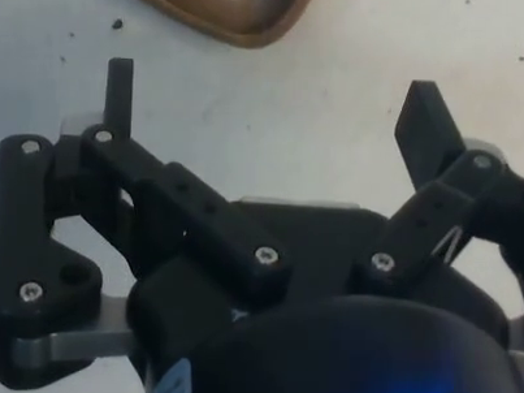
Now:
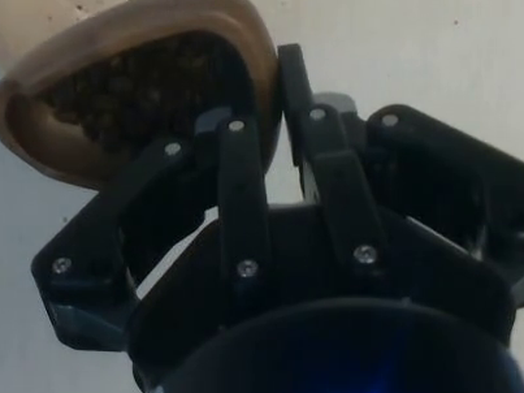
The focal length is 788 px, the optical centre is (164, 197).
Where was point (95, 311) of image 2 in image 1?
moved
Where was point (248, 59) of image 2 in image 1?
moved
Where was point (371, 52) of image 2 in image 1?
out of view
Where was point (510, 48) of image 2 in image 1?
out of view
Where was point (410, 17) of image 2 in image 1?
out of view
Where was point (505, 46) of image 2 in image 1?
out of view
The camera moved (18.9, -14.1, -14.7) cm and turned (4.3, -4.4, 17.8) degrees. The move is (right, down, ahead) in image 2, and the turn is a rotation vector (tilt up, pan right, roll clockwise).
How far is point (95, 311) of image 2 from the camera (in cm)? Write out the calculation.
Match in image 1: it moved, so can't triangulate
Estimated depth ≈ 15.5 cm
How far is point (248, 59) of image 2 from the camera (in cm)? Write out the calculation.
Match in image 1: it moved, so can't triangulate
Estimated depth ≈ 20.1 cm
